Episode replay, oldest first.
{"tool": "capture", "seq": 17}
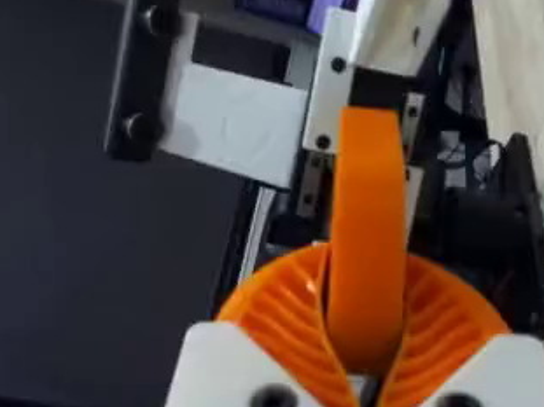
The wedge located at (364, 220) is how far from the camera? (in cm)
14.1

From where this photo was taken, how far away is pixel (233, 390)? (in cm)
12.1

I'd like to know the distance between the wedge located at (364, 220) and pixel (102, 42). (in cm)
246.2

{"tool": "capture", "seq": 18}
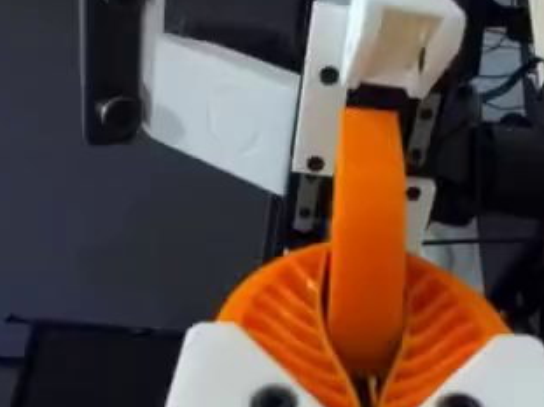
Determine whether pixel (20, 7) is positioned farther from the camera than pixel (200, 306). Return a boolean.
True

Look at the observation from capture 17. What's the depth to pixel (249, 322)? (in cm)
14.0

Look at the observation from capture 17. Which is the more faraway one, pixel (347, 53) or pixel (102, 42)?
pixel (102, 42)

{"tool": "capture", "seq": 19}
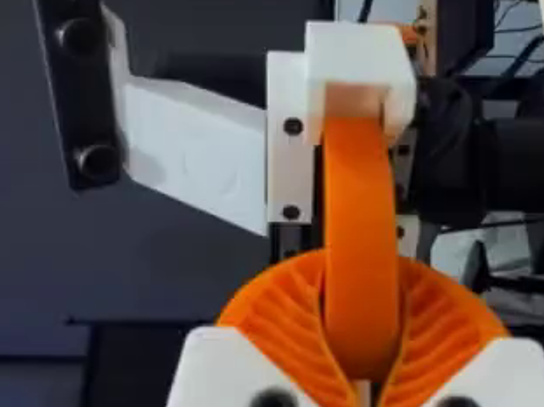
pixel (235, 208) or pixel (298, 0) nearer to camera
pixel (235, 208)

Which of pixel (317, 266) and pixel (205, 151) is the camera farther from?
pixel (205, 151)

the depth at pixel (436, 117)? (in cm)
33.0

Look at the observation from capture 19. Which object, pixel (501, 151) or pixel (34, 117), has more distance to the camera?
pixel (34, 117)

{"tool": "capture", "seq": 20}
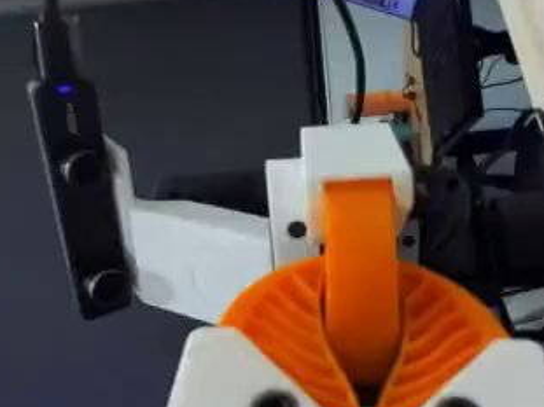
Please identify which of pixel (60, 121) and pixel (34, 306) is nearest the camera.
pixel (60, 121)

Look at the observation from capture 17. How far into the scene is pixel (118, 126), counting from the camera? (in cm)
39.5

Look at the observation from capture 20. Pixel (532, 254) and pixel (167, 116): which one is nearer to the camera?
pixel (532, 254)

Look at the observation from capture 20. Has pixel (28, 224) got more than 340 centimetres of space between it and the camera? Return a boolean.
False

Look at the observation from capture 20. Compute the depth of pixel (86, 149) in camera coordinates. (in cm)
33.1

